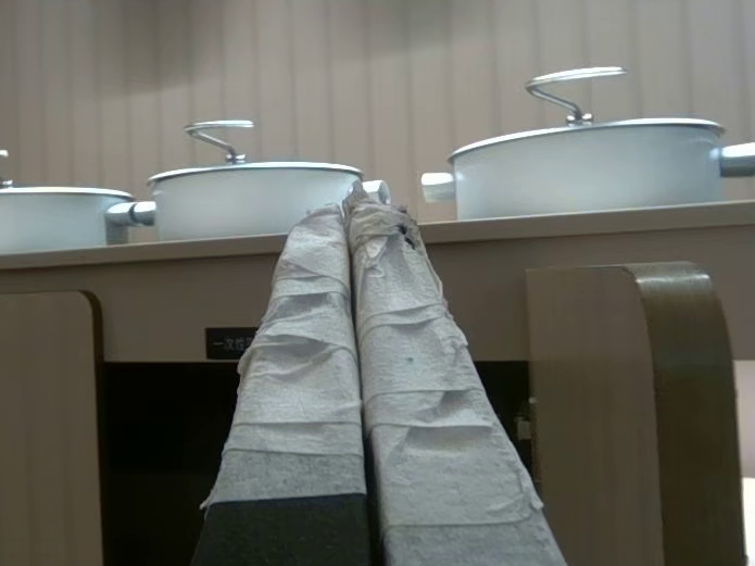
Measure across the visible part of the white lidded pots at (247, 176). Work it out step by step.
Physical size ≈ 30.2 cm
Edge pixels: (149, 183), (358, 170)
Size in the image = √((358 − 149)² + (183 − 170)²) = 209 px
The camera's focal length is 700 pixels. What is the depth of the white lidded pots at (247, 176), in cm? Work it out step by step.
Distance from the camera = focal length × physical size / size in the image = 700 × 30.2 / 209 = 101.1 cm
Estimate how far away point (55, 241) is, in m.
1.087
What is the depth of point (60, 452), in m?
0.694
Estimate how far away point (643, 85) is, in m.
1.116
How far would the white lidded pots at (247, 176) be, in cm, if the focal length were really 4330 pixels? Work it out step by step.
Distance from the camera = focal length × physical size / size in the image = 4330 × 30.2 / 209 = 625.7 cm
